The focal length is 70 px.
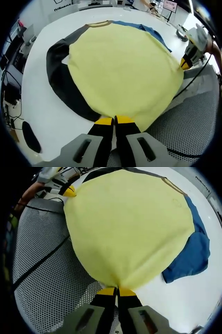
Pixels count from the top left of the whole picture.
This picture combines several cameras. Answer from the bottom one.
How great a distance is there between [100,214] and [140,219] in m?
0.081

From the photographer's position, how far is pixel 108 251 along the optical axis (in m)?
0.123

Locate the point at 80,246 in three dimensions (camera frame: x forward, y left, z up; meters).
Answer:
(0.132, 0.068, 0.014)

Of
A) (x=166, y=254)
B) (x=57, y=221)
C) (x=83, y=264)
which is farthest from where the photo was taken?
(x=57, y=221)

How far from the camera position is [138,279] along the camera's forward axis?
4.25 inches

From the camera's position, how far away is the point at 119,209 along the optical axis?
0.130 m

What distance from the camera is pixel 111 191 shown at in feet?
0.463

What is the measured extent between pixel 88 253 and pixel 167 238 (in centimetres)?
15.0

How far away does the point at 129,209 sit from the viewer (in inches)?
5.03

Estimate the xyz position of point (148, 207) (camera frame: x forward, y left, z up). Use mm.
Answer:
(122, -72, 100)

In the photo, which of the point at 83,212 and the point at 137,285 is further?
the point at 83,212

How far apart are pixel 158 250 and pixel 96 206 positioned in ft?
0.529

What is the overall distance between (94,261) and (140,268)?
79mm

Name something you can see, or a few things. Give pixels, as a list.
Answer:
- blue sleeve (192,254)
- grey perforated mat (45,271)

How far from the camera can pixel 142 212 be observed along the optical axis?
123mm

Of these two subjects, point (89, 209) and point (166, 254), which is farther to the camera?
point (89, 209)

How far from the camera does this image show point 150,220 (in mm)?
119

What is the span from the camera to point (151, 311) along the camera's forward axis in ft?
0.148
